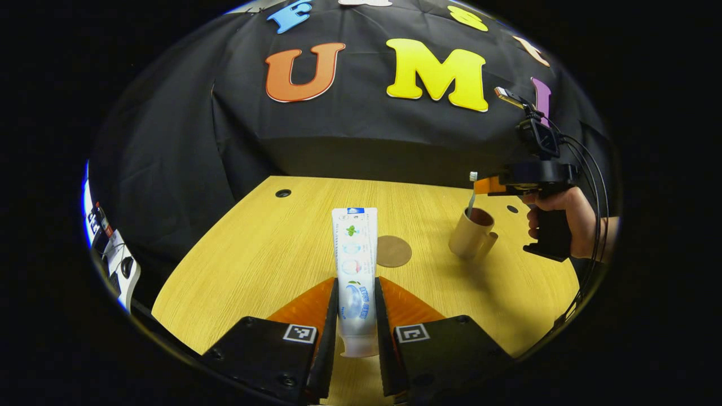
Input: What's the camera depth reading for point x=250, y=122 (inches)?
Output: Estimated at 19.7 inches.
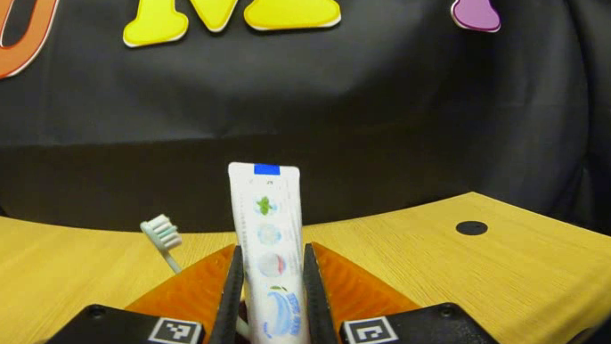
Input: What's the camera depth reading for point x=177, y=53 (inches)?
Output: Estimated at 13.6 inches.
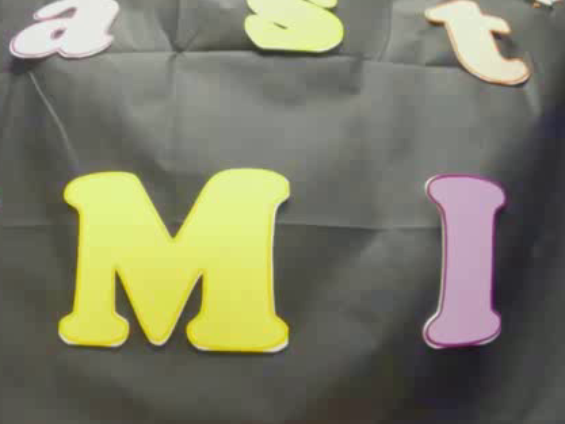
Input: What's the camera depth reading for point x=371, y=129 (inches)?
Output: Estimated at 29.0 inches.
